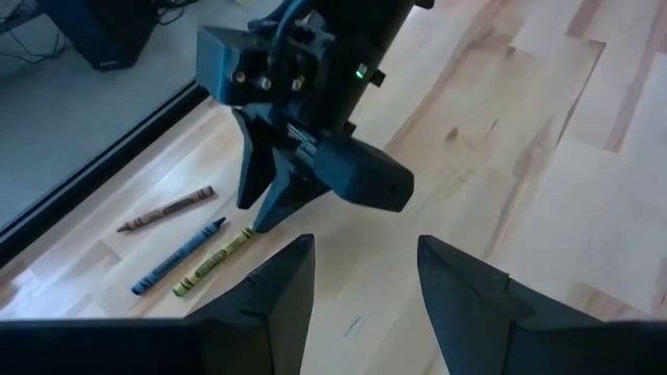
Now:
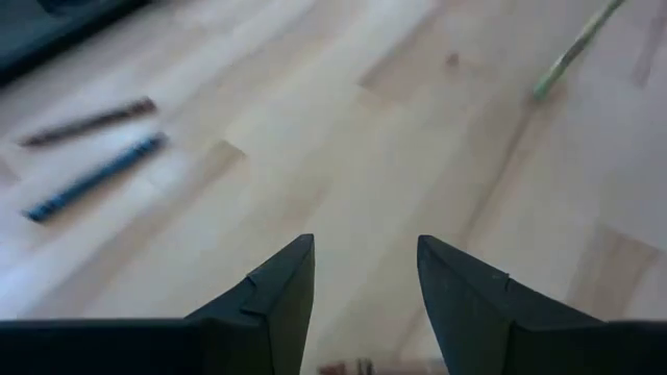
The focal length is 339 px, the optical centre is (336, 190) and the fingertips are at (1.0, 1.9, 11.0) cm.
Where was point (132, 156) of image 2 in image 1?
[202, 239]
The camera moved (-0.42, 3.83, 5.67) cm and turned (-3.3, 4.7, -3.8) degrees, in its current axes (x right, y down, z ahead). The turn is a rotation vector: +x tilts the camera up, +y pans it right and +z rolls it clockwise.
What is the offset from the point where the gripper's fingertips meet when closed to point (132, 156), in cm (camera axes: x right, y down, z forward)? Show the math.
Match in image 1: (202, 239)
Lens distortion: small
Without the rotation = (202, 239) rotated by (3.3, -4.7, 3.8) degrees = (167, 210)
Shift in y = 210 - 156 = 54 px
Pixels from centre = 210 - 190 = 20 px
Depth = (focal length * move down - pixels from centre * move ahead) / shift = (339 * 3.83 - 20 * 5.67) / 54 = (1298.37 - 113.4) / 54 = 1184.97 / 54 = 21.9 cm
Right of the camera ≈ -13.3 cm
Down from the camera ≈ -2.2 cm
From the fingertips = (right, down, depth) - fingertips = (-13.3, -2.2, 21.9) - (1.0, 1.9, 11.0) = (-14.3, -4.1, 10.9) cm
Would the fingertips close on that exact spot? no
